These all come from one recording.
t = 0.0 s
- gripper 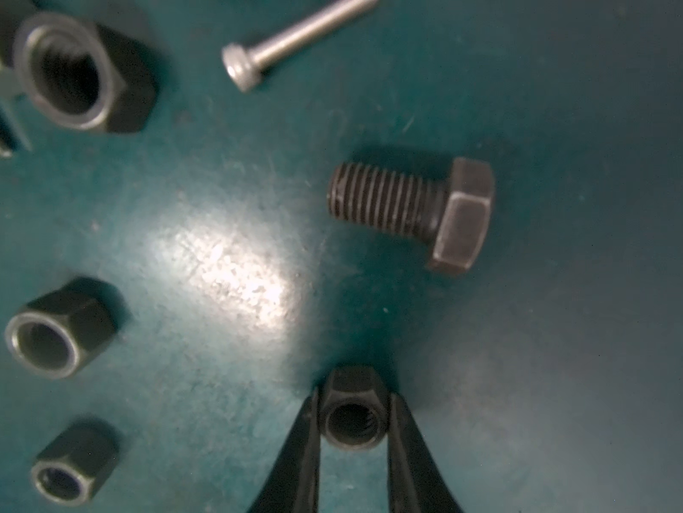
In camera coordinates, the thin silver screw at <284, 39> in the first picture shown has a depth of 0.063 m.
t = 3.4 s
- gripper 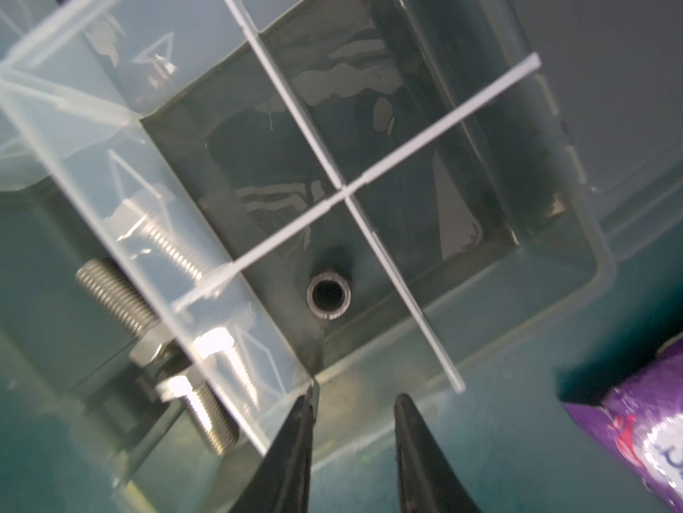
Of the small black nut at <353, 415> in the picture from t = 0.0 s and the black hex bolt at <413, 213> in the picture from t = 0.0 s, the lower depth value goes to the black hex bolt.
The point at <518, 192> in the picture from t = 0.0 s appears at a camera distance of 0.071 m.
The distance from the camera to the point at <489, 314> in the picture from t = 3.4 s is 0.117 m.
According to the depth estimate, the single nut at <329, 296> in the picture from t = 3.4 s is 0.139 m from the camera.
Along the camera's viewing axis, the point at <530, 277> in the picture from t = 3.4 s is 0.119 m out.
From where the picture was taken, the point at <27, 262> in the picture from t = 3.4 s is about 0.123 m away.
